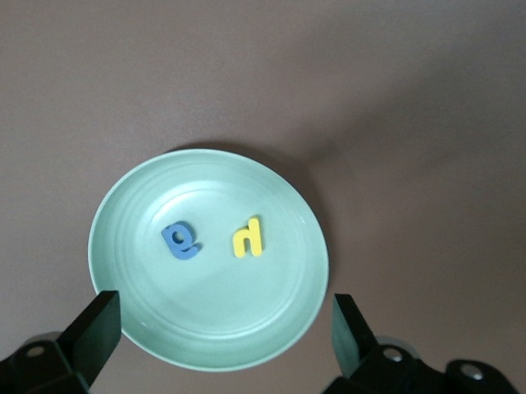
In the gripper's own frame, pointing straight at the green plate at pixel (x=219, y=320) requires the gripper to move down.
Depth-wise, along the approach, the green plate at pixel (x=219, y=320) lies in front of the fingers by 15.5 cm.
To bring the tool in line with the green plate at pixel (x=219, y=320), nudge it left.
